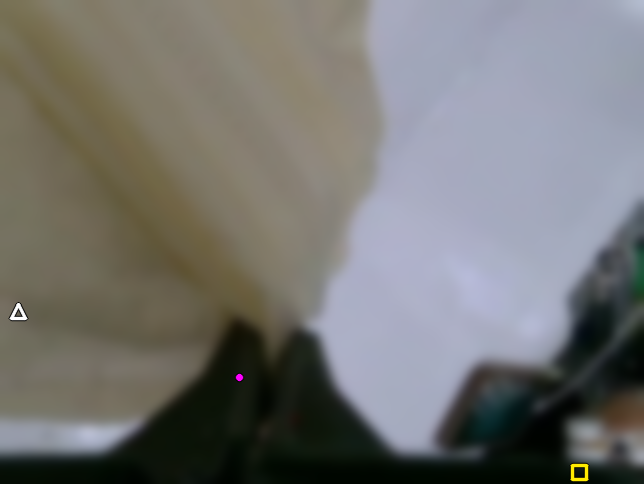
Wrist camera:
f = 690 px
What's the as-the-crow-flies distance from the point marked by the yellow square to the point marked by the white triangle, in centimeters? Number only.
15.4

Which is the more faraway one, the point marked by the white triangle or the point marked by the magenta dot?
point marked by the white triangle

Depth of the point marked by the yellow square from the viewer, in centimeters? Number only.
3.3

